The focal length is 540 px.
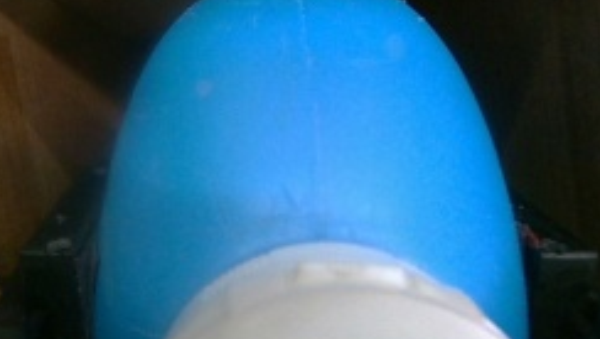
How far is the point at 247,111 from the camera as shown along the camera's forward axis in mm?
74

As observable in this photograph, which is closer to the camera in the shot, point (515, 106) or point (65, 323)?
point (65, 323)

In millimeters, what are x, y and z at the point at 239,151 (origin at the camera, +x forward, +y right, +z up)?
(72, -8, 3)

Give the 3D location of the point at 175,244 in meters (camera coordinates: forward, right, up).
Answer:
(0.071, -0.017, -0.010)

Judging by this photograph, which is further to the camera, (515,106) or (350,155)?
(515,106)

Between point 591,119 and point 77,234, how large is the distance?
7.4 centimetres

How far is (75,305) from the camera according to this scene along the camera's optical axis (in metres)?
0.072

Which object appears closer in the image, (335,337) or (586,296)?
(335,337)

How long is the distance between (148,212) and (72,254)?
1.2 cm

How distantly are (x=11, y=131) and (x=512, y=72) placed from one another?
8.4 centimetres

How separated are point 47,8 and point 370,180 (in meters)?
0.063

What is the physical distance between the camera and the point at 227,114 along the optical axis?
0.074 meters

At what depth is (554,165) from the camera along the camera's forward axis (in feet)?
0.289

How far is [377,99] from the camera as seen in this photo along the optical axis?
0.253 feet

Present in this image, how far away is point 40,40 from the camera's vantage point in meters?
0.084

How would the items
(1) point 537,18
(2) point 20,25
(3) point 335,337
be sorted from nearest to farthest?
(3) point 335,337 < (2) point 20,25 < (1) point 537,18

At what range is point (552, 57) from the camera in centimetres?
9.8

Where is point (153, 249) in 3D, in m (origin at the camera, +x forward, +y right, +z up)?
(0.072, -0.020, -0.011)

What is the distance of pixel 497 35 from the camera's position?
9.6 cm

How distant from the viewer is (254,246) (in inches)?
2.72

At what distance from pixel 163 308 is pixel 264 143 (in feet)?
0.085

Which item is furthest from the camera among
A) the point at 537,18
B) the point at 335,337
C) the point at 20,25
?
the point at 537,18
